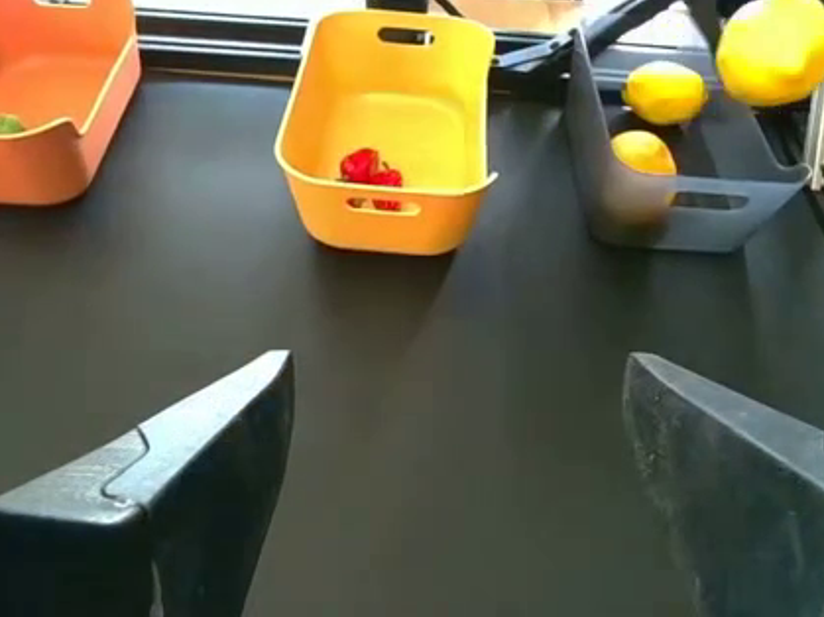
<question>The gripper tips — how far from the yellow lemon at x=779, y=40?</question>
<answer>311mm.</answer>
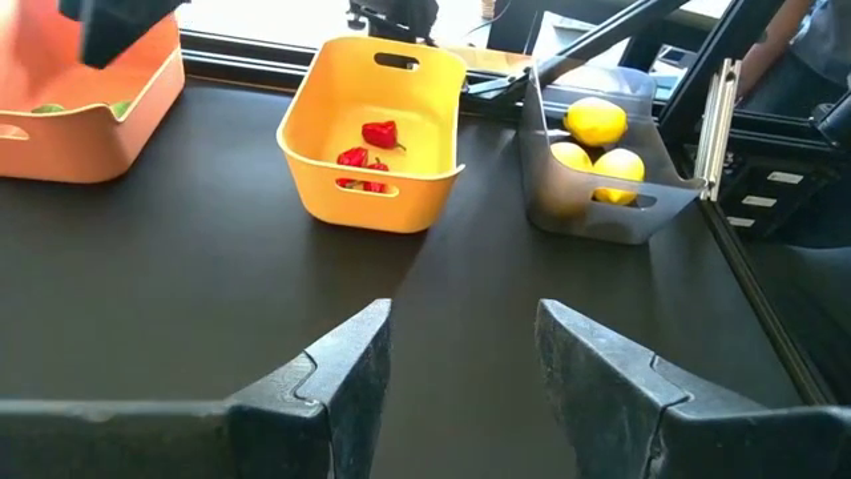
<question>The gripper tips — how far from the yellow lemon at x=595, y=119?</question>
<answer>415mm.</answer>
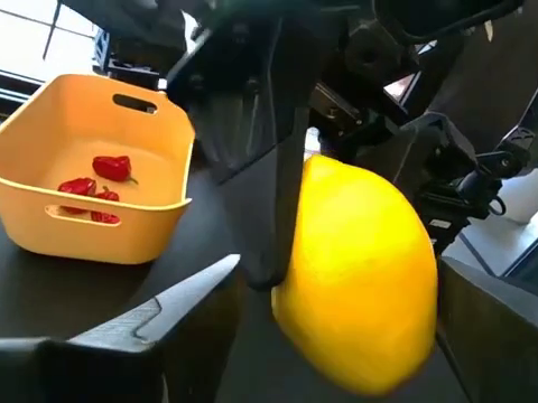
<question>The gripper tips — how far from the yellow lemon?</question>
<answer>22mm.</answer>
